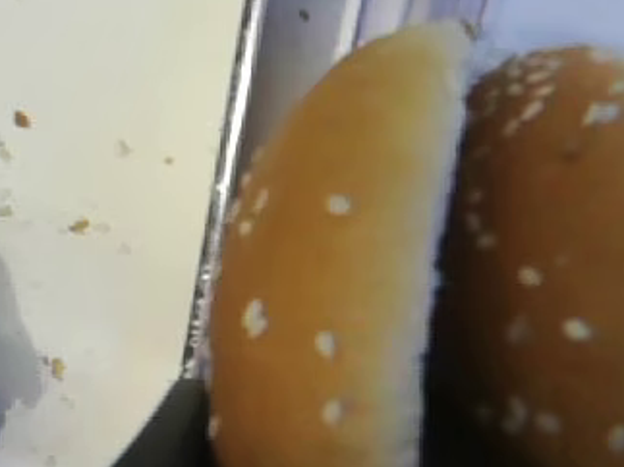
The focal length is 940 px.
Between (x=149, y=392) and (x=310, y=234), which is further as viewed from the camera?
(x=149, y=392)

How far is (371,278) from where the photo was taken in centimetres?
8.7

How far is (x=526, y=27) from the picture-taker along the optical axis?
16.1 centimetres

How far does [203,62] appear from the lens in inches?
7.20

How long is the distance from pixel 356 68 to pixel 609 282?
0.035 metres

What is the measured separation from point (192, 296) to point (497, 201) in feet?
0.380

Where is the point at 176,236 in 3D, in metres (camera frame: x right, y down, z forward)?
(-0.029, 0.001, 0.201)

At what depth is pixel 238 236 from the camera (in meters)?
0.097

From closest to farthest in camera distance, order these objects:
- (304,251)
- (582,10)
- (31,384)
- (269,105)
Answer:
(304,251) → (582,10) → (269,105) → (31,384)

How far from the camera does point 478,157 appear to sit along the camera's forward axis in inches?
4.21

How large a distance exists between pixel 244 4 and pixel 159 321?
0.247 ft

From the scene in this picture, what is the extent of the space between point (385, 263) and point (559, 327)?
0.065 ft

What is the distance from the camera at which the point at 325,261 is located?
0.087 m

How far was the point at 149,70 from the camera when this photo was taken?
0.188 meters

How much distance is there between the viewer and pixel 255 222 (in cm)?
9.5

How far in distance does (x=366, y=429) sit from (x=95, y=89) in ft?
0.424

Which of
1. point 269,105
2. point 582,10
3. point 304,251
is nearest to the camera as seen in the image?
point 304,251

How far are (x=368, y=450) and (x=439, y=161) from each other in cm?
2.9

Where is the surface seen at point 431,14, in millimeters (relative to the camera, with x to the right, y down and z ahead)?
(21, -39, 166)

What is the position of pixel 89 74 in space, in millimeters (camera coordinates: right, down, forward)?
(-46, -33, 193)

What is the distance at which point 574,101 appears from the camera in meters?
0.102

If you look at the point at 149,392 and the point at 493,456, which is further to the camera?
the point at 149,392

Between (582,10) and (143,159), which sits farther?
(143,159)
